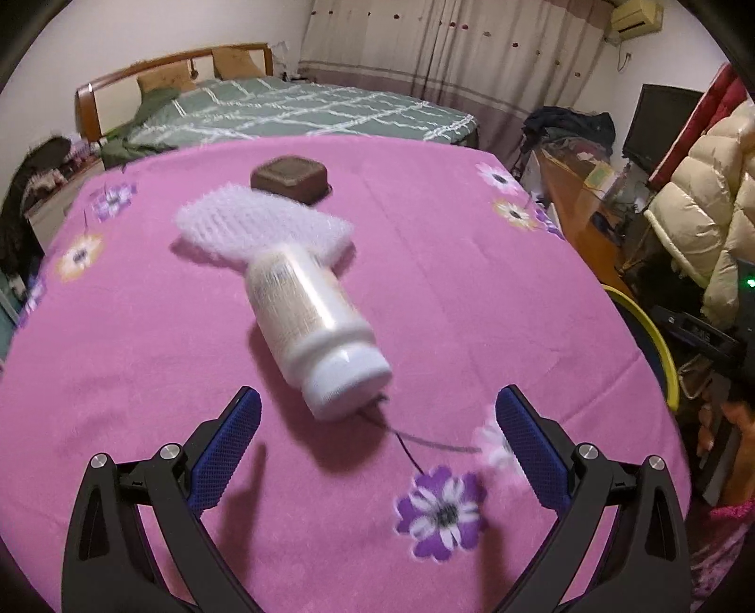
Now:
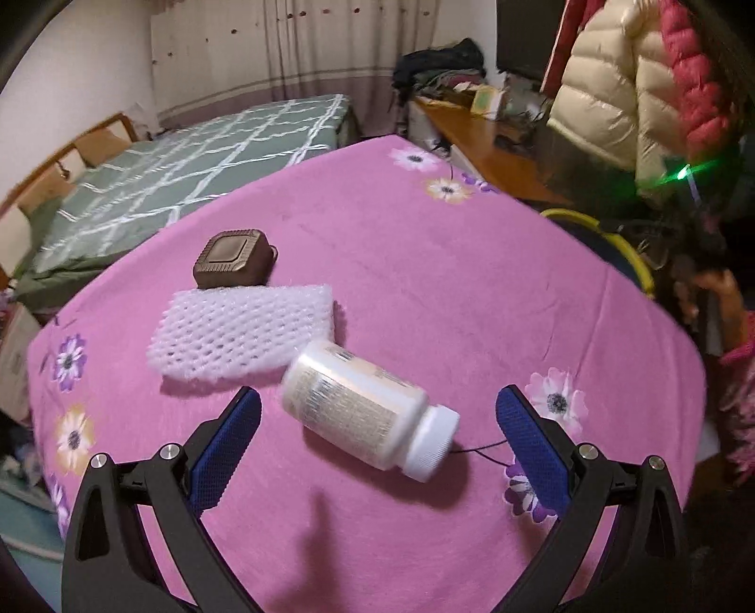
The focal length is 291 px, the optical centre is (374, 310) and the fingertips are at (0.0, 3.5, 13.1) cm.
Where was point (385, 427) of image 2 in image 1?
[305, 326]
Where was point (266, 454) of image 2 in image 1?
[209, 329]
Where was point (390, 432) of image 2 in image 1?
[307, 335]
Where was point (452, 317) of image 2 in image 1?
[449, 301]
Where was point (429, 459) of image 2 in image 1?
[326, 386]
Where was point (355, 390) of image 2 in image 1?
[305, 287]
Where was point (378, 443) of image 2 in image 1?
[291, 339]
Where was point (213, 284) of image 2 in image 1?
[262, 188]
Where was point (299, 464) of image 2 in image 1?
[227, 347]
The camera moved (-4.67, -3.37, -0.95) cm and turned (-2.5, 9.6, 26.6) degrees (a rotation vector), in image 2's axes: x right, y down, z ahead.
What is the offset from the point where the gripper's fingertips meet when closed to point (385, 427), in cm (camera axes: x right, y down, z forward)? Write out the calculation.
Same point in image 1: (305, 326)
Lens distortion: small
With the camera's turn undone = (305, 326) rotated by (2.5, -9.6, -26.6) degrees = (266, 356)
Disparity in x = 266 - 385 = -119 px
Pixels from centre = 266 - 374 = -108 px
Depth = (focal length * move right - pixels from centre * move ahead) / disparity = (291 * (-4.67) - (-108) * (-0.95)) / (-119) = (-1358.97 - 102.6) / (-119) = -1461.57 / (-119) = 12.3 cm
Right of the camera: about 0.5 cm
Down from the camera: about 5.2 cm
Offset = (right, down, depth) - fingertips = (0.5, 5.2, 12.3) - (0.0, 3.5, 13.1) = (0.5, 1.7, -0.8) cm
Between the fingers? maybe
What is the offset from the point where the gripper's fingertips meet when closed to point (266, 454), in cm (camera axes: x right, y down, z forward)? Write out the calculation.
Same point in image 1: (209, 329)
Lens distortion: large, but it mostly cancels out here
With the camera's turn undone = (209, 329) rotated by (2.5, -9.6, -26.6) degrees = (168, 409)
Disparity in x = 168 - 266 = -98 px
Pixels from centre = 168 - 374 = -206 px
Depth = (focal length * move right - pixels from centre * move ahead) / disparity = (291 * (-4.67) - (-206) * (-0.95)) / (-98) = (-1358.97 - 195.7) / (-98) = -1554.67 / (-98) = 15.9 cm
Right of the camera: about -6.9 cm
Down from the camera: about 9.1 cm
Offset = (right, down, depth) - fingertips = (-6.9, 9.1, 15.9) - (0.0, 3.5, 13.1) = (-6.9, 5.6, 2.8) cm
Between the fingers? no
